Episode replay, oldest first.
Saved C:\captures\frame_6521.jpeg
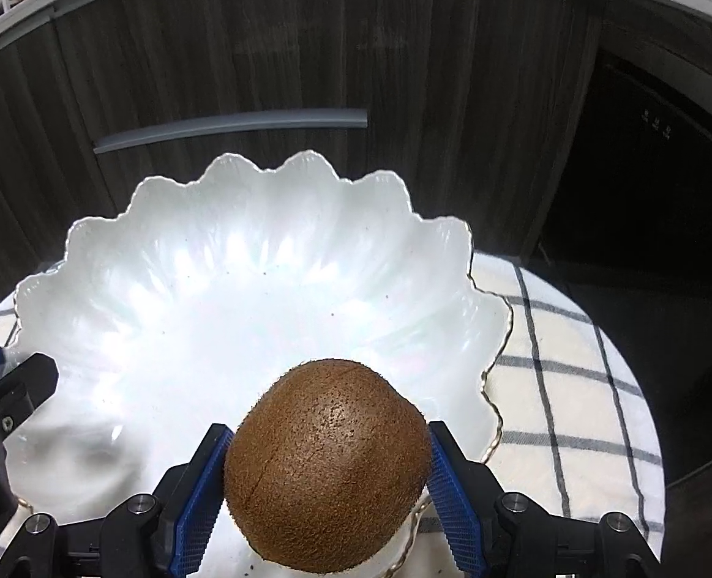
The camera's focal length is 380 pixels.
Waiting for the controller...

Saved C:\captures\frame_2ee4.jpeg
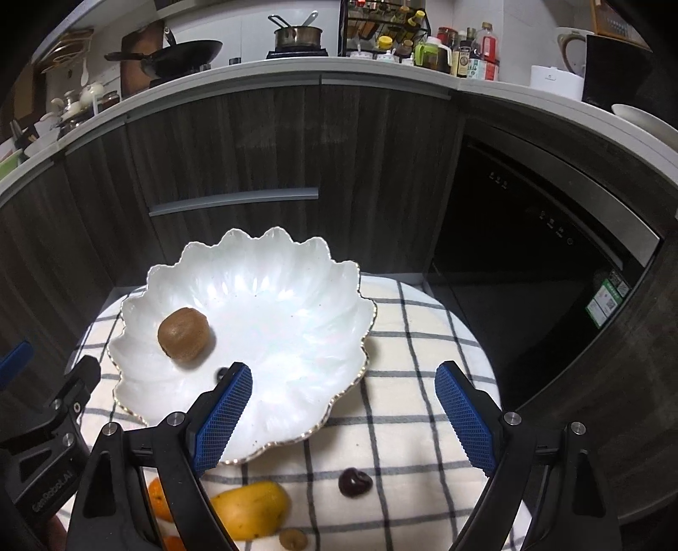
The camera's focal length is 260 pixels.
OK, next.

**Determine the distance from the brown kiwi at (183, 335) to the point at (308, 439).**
Somewhere around 16.3 centimetres.

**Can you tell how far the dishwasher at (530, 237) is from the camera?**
About 41.4 centimetres from the camera.

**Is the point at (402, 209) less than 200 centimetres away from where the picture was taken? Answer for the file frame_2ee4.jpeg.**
yes

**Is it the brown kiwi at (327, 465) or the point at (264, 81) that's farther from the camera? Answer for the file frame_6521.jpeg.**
That's the point at (264, 81).

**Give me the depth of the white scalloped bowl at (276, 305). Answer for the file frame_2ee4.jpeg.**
Roughly 32.3 centimetres from the viewpoint.

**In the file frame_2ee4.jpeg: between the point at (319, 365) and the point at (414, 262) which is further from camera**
The point at (414, 262) is the more distant one.

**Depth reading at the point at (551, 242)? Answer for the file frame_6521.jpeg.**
The camera is 75.3 centimetres from the point at (551, 242).

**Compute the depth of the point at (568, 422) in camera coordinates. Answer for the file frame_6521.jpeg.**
20.0 centimetres or so.

